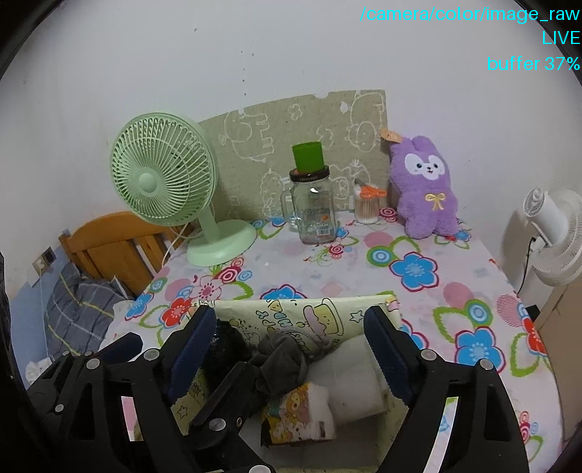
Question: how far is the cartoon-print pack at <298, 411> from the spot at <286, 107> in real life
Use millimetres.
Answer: 512 mm

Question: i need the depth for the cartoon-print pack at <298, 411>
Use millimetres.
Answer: 136 mm

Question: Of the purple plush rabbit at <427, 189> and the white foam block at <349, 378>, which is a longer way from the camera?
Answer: the purple plush rabbit

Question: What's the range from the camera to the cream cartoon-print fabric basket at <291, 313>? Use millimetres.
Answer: 194 mm

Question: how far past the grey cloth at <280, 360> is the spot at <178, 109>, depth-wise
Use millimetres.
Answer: 251 mm

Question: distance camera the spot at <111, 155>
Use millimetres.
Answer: 278 mm

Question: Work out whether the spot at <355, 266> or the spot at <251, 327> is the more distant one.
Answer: the spot at <355, 266>

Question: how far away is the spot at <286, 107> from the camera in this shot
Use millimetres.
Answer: 415 mm

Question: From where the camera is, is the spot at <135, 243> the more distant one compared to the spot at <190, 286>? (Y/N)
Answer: Y

